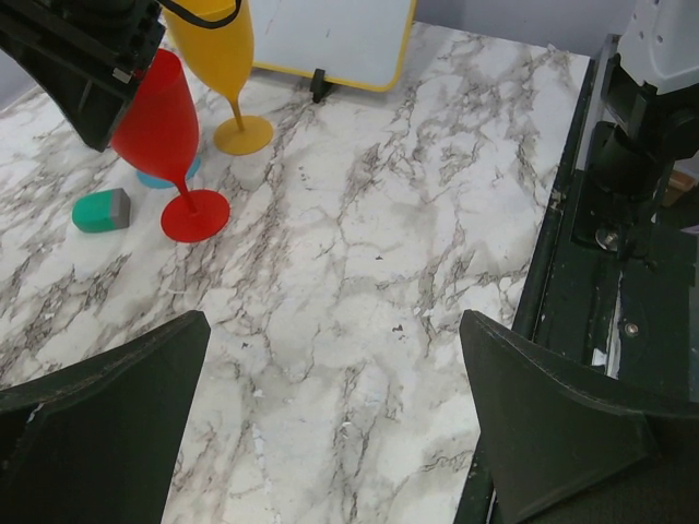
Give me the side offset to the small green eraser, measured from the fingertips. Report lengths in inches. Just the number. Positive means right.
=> -10.2
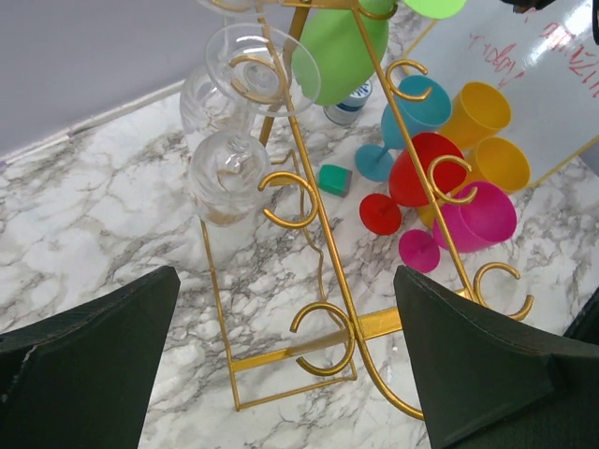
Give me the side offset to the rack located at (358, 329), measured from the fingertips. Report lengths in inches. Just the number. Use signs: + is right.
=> +1.4
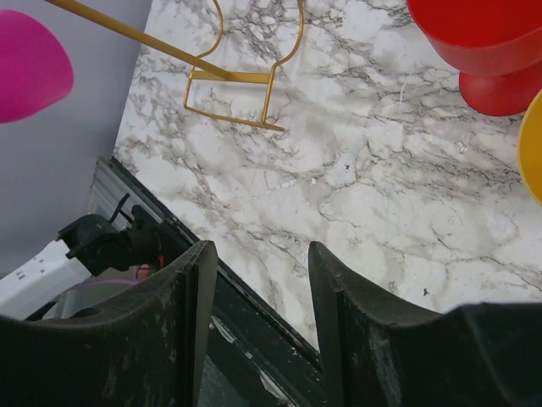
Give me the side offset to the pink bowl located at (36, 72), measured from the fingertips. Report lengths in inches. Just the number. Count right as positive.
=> -7.1
